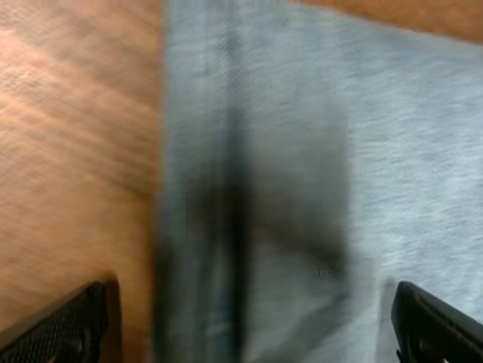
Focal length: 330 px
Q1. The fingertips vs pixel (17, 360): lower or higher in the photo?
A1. Higher.

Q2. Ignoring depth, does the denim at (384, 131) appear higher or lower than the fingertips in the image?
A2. Higher.

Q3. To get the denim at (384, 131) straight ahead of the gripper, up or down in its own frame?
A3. Up.

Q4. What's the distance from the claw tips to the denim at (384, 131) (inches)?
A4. 3.2 in.

